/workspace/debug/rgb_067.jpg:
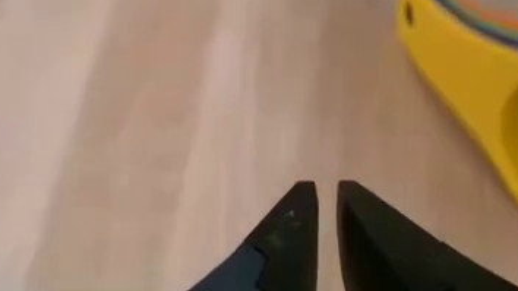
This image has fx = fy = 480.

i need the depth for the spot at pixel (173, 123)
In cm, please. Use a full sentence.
The camera is separated from the spot at pixel (173, 123) by 18.7 centimeters.
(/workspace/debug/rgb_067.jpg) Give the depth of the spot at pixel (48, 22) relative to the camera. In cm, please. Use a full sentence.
Relative to the camera, the spot at pixel (48, 22) sits at a depth of 20.5 centimeters.
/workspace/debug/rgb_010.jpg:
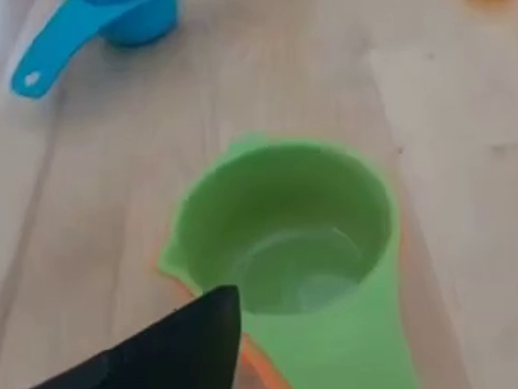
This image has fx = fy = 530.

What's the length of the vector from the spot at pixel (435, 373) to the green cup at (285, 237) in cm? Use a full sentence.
The spot at pixel (435, 373) and the green cup at (285, 237) sit about 8.2 centimeters from each other.
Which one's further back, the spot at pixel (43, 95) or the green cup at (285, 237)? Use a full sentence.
Depth comparison of the spot at pixel (43, 95) and the green cup at (285, 237): the farther is the spot at pixel (43, 95).
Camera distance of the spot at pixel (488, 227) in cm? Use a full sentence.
Seen from the camera, the spot at pixel (488, 227) lies at a depth of 23.0 centimeters.
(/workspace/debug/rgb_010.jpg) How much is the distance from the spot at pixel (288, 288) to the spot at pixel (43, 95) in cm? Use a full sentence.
The segment joining the spot at pixel (288, 288) and the spot at pixel (43, 95) has a length of 19.4 centimeters.
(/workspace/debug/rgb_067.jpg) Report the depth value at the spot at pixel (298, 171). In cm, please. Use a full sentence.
The distance from the camera to the spot at pixel (298, 171) is 17.9 centimeters.
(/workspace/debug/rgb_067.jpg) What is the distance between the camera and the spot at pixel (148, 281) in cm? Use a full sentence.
The spot at pixel (148, 281) lies at roughly 16.6 centimeters from the camera.
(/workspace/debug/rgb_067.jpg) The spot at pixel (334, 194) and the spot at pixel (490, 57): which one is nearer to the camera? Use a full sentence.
From the camera's viewpoint, the closer of the spot at pixel (334, 194) and the spot at pixel (490, 57) is the spot at pixel (490, 57).
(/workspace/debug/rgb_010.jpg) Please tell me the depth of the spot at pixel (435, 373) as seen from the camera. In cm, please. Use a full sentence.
The spot at pixel (435, 373) appears at a camera distance of 19.2 centimeters.
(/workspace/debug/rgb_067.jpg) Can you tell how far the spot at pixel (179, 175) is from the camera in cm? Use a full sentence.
The estimated depth of the spot at pixel (179, 175) from the camera is 18.0 centimeters.
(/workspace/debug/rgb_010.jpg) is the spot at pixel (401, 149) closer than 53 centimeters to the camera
Yes.
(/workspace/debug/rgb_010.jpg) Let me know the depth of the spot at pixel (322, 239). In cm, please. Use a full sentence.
Measured from the camera, the spot at pixel (322, 239) is 22.2 centimeters away.
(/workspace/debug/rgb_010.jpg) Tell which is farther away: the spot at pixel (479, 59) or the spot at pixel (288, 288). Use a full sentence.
Comparing the spot at pixel (479, 59) with the spot at pixel (288, 288), the object at greater depth is the spot at pixel (479, 59).
